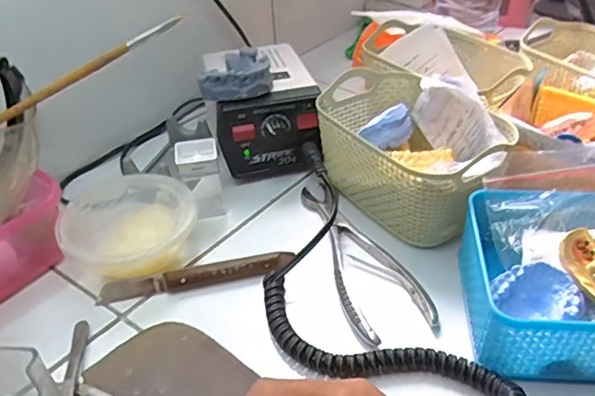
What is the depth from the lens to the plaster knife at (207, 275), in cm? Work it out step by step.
Edge pixels: (98, 295), (293, 258)
Physical span parallel to the image plane ≈ 15.5 cm
Span in pixels = sqrt((293 - 98)^2 + (295 - 258)^2) = 198 px
Focal length ≈ 520 px
Depth = focal length * physical span / span in pixels = 520 * 15.5 / 198 = 40.7 cm
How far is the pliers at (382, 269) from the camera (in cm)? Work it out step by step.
Edge pixels: (304, 186), (437, 335)
Physical span parallel to the image plane ≈ 16.8 cm
Span in pixels = sqrt((437 - 304)^2 + (335 - 186)^2) = 200 px
Depth = focal length * physical span / span in pixels = 520 * 16.8 / 200 = 43.7 cm
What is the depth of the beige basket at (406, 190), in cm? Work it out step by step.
Edge pixels: (317, 97), (474, 192)
Physical span parallel to the image plane ≈ 16.5 cm
Span in pixels = sqrt((474 - 317)^2 + (192 - 97)^2) = 184 px
Depth = focal length * physical span / span in pixels = 520 * 16.5 / 184 = 46.6 cm
